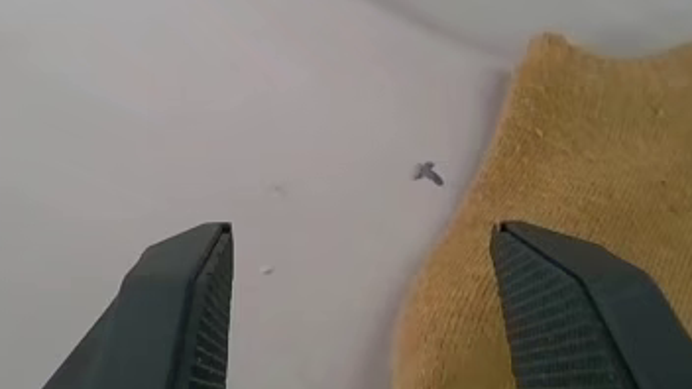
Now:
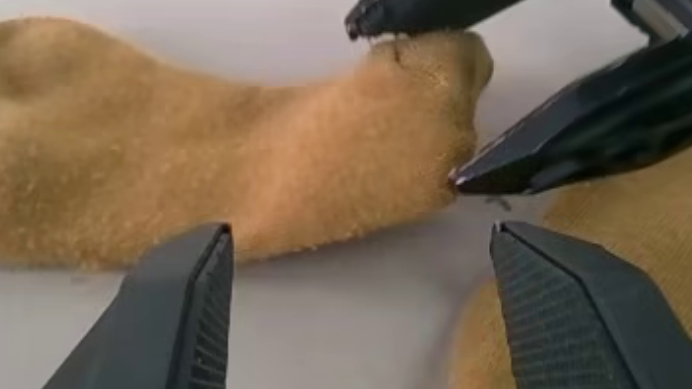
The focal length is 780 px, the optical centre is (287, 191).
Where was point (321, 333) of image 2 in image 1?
[251, 348]
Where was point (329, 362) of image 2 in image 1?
[262, 380]
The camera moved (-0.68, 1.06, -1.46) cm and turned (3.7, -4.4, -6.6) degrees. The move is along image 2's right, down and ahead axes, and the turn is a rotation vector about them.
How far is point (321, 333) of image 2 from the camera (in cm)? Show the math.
In image 1: (251, 348)
Lens distortion: small
Without the rotation = (251, 348) rotated by (-3.7, 4.4, 6.6) degrees = (290, 399)
Shift in y = 399 - 333 = 66 px
Pixels from centre = 399 - 191 = 208 px
Depth = (focal length * move down - pixels from centre * move ahead) / shift = (780 * 1.06 - 208 * (-1.46)) / 66 = (826.8 - (-303.68)) / 66 = 1130.48 / 66 = 17.1 cm
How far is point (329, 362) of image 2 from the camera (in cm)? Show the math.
In image 1: (262, 380)
Lens distortion: small
Without the rotation = (262, 380) rotated by (-3.7, 4.4, 6.6) degrees = (297, 433)
Shift in y = 433 - 362 = 71 px
Pixels from centre = 433 - 191 = 242 px
Depth = (focal length * move down - pixels from centre * move ahead) / shift = (780 * 1.06 - 242 * (-1.46)) / 71 = (826.8 - (-353.32)) / 71 = 1180.12 / 71 = 16.6 cm
